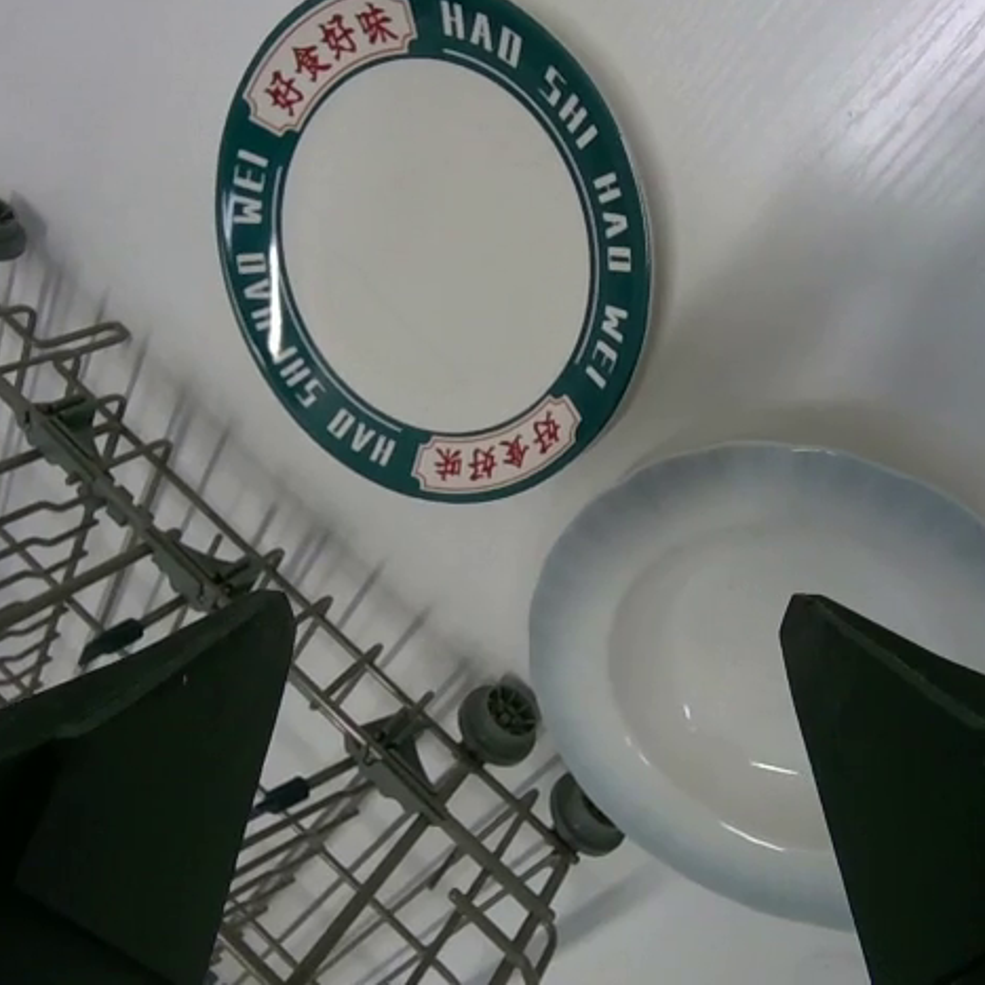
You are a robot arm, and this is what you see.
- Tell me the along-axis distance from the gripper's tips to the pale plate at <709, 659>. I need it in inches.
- 2.9 inches.
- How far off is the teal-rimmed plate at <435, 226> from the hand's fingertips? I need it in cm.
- 19.1 centimeters.
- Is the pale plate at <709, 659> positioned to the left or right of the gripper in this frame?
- Right.
